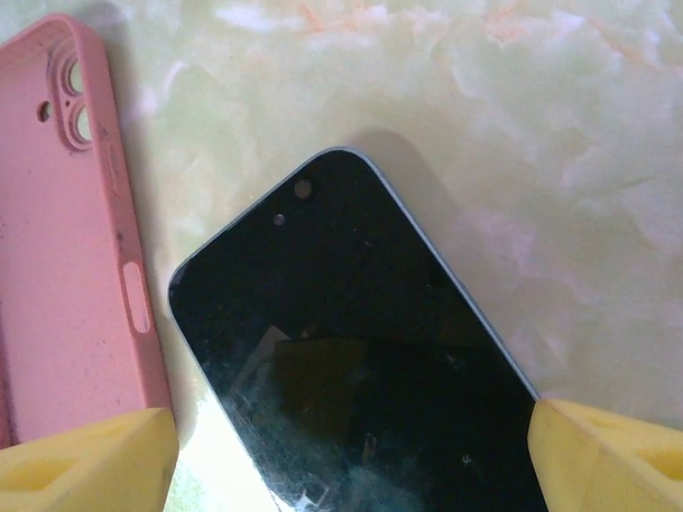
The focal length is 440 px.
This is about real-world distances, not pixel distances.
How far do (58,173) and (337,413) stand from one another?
127 millimetres

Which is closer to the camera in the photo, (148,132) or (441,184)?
(441,184)

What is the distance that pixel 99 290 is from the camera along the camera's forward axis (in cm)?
14.6

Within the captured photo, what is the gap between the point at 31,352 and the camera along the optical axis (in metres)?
0.155

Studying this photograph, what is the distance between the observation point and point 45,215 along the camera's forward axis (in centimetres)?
15.4

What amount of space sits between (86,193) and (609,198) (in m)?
0.157

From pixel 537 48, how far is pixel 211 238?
103 mm

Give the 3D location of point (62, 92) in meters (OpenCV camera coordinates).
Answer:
(-0.099, -0.058, 0.154)

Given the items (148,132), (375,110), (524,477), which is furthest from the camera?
(148,132)

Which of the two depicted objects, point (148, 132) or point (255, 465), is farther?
point (148, 132)

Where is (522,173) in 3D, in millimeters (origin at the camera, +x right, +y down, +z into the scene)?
(44, -20, 106)

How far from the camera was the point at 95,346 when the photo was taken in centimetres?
14.6

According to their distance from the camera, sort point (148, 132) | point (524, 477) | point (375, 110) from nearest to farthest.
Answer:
1. point (524, 477)
2. point (375, 110)
3. point (148, 132)

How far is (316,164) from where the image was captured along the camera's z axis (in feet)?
0.372

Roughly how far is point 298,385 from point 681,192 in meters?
0.101

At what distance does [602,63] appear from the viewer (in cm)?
10.1

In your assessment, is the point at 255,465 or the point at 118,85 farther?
the point at 118,85

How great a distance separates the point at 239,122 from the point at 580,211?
0.097 meters

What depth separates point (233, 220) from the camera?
0.399 ft

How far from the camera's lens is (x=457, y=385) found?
10.1cm

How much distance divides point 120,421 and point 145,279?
65 mm

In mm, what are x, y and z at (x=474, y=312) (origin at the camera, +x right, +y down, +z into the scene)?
(31, 13, 101)

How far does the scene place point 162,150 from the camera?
14.1 cm
